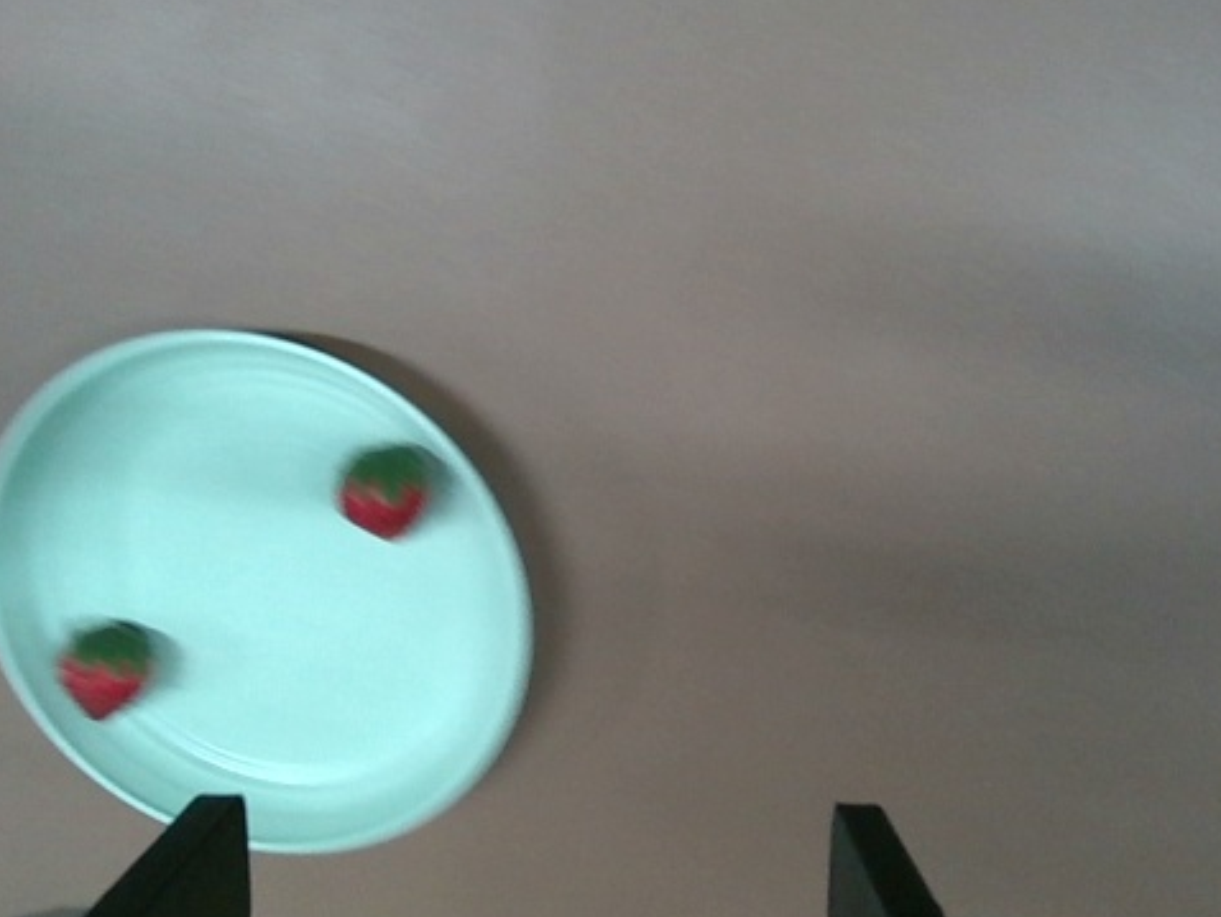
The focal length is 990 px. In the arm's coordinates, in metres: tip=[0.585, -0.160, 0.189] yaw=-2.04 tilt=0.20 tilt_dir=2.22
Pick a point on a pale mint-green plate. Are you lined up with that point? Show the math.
Pale mint-green plate: pixel (289, 782)
Going straight down, the gripper lands at: (621, 518)
Offset right in the picture ~ -0.131 m
Offset up in the picture ~ -0.108 m
Picture right, in the arm's axes = (cos(yaw), sin(yaw)) = (cos(-2.04), sin(-2.04)) = (-0.452, -0.892)
Picture up, in the arm's axes = (-sin(yaw), cos(yaw)) = (0.892, -0.452)
Move = offset right * picture right + offset up * picture up = -0.131 * (-0.452, -0.892) + (-0.108) * (0.892, -0.452) = (-0.037, 0.166) m
New position = tip + move = (0.585, -0.160) + (-0.037, 0.166) = (0.548, 0.006) m
Distance to move = sqrt((-0.037)**2 + 0.166**2) = 0.170 m
Lined up (within 0.02 m)? 0.170 >= 0.02, so no
